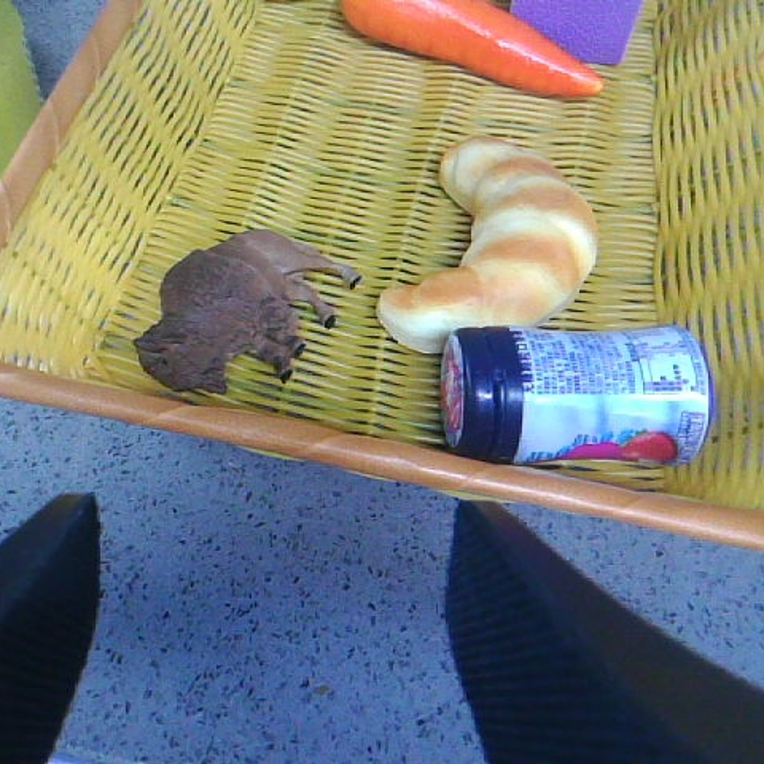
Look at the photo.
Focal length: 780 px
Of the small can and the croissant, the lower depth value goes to the small can.
